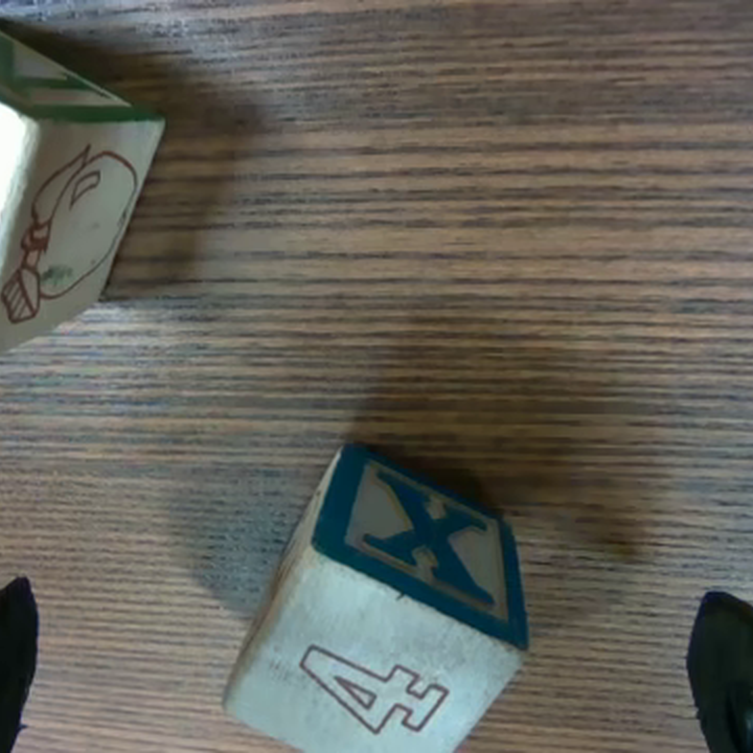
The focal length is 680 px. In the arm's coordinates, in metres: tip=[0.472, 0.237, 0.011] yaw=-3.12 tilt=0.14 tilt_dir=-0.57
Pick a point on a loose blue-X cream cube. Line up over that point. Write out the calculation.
Loose blue-X cream cube: at (392, 609)
Spot straight below the gripper: (362, 623)
Error right in the image ≈ 0.005 m
Error up in the image ≈ 0.013 m
Image right, in the arm's axes = (cos(yaw), sin(yaw)) = (cos(-3.12), sin(-3.12)) = (-1.000, -0.022)
Image up, in the arm's axes = (-sin(yaw), cos(yaw)) = (0.022, -1.000)
Move = error right × image right + error up × image up = 0.005 × (-1.000, -0.022) + 0.013 × (0.022, -1.000) = (-0.005, -0.013) m
New position = tip + move = (0.472, 0.237) + (-0.005, -0.013) = (0.467, 0.224) m
Length of the move = √((-0.005)² + (-0.013)²) = 0.014 m
Lined up before moving (within 0.02 m)? 0.014 < 0.02, so yes
